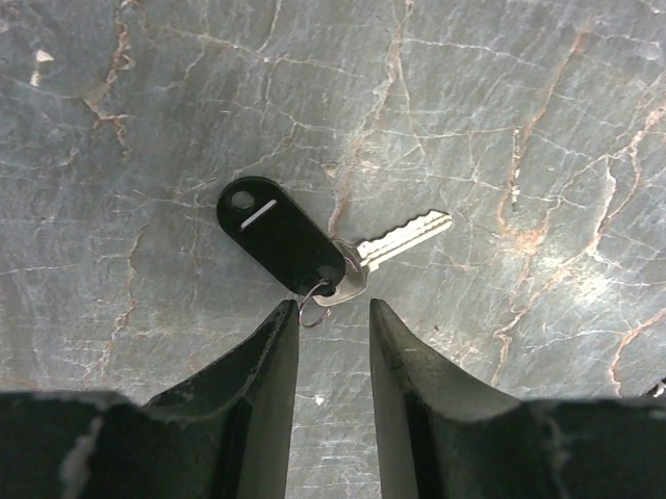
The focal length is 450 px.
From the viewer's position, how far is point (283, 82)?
11.5cm

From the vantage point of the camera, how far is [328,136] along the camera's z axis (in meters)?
0.125

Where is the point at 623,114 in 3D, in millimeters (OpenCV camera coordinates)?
(88, -41, 135)

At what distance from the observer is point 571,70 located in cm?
12.4

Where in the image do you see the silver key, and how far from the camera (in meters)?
(400, 237), 0.148 meters

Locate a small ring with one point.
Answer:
(311, 313)

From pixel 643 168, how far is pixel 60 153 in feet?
0.578

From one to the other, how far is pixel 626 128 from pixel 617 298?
0.256 feet

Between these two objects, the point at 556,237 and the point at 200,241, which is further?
the point at 556,237

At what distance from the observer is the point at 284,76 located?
0.374 ft

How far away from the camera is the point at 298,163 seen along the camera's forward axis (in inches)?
5.03

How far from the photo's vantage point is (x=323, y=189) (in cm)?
13.4

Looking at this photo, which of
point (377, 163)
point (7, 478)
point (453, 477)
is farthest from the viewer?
point (377, 163)

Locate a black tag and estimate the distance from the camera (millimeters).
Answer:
[280,237], 137 millimeters

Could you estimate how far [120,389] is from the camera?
0.554ft

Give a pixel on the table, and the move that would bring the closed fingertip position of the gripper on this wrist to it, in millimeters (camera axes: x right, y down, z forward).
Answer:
(566, 156), offset (74, -48, -9)

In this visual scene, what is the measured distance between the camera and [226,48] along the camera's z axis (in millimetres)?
108

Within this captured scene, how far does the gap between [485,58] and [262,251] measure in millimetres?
83

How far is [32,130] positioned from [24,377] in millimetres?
94

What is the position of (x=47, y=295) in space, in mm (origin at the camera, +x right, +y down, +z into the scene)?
(-89, 14, 140)

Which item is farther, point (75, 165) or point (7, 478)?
point (75, 165)
